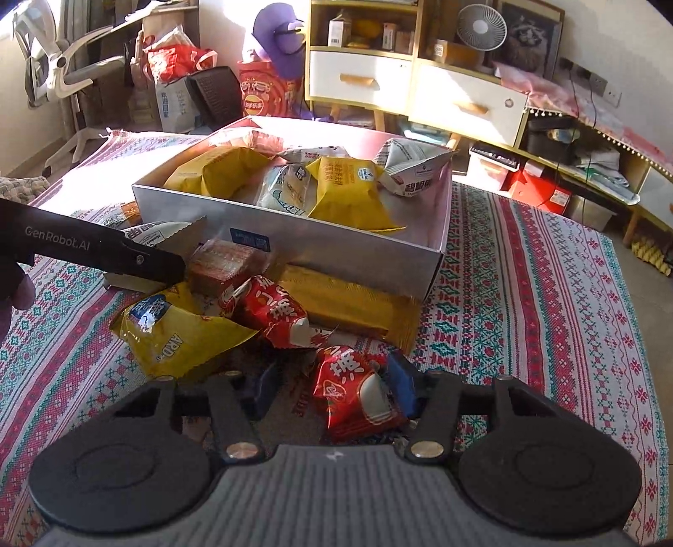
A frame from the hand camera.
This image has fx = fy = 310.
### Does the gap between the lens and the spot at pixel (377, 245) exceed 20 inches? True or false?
false

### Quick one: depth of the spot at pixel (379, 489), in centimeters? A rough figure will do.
5 centimeters

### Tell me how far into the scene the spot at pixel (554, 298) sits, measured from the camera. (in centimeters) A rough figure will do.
22 centimeters

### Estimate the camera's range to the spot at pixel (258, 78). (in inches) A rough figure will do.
41 inches

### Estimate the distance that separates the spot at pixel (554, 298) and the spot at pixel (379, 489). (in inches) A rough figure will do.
10 inches

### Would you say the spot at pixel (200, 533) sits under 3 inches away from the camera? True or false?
true

